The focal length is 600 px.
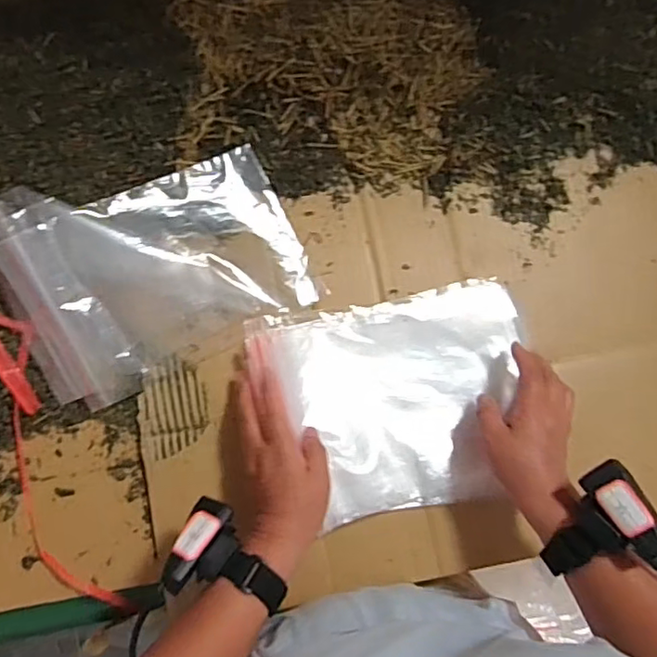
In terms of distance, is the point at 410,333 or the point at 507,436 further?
the point at 410,333

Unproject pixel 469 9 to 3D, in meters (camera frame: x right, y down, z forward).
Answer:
(0.138, -0.317, 0.616)

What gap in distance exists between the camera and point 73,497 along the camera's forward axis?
532 millimetres

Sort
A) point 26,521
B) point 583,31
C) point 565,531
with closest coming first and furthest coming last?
point 565,531 < point 26,521 < point 583,31

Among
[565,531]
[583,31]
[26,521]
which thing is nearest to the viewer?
[565,531]

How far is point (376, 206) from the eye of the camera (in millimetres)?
613

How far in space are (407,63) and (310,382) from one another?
1.082ft

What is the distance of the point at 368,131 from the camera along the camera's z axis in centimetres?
62.2

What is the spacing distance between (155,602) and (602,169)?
0.607 metres

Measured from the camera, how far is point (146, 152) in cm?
54.6

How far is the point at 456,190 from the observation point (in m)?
0.621

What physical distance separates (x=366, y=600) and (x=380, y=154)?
0.420m

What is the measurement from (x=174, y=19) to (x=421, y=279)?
336mm

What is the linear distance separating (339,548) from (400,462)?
0.318ft

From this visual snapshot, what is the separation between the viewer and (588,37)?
0.610 metres

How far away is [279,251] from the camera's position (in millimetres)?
584

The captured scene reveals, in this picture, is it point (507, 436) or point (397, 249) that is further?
point (397, 249)

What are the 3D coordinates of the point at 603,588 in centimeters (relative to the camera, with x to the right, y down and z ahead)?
(19.9, 19.1, 44.8)

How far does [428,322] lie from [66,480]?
0.371 metres

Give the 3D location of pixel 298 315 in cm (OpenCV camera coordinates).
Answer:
(-3.1, -1.2, 57.5)

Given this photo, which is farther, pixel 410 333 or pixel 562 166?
pixel 562 166

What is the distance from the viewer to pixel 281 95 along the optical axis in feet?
1.970

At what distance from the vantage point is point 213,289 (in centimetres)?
55.6
